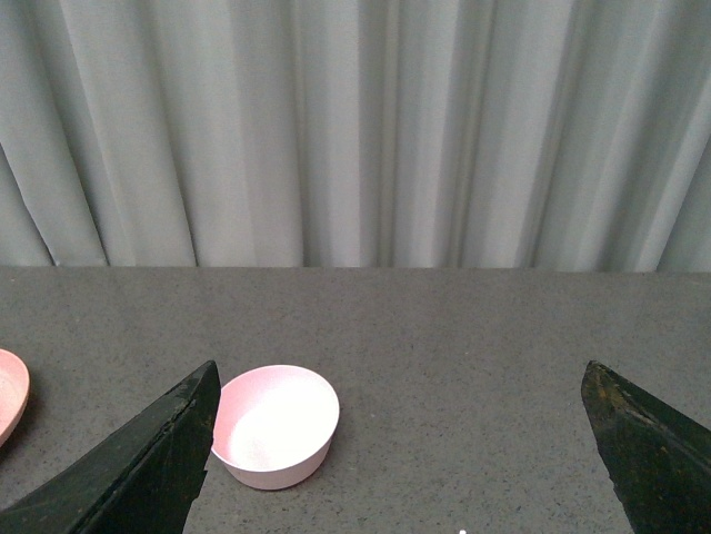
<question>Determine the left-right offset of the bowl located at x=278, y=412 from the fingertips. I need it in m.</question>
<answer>0.09 m to the left or so.</answer>
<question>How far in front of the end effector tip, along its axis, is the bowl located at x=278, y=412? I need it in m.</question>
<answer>Around 0.25 m to go.</answer>
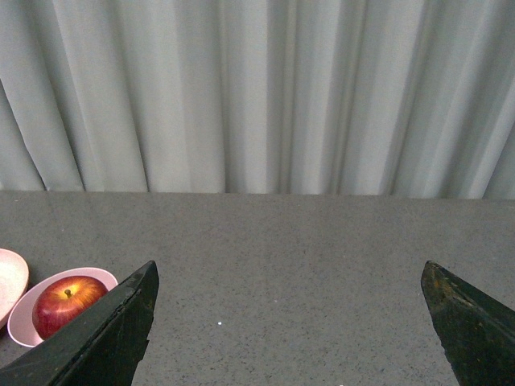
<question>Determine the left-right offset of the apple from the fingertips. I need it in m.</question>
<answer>0.22 m to the left or so.</answer>
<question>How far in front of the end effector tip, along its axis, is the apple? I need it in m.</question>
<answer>Around 0.17 m to go.</answer>
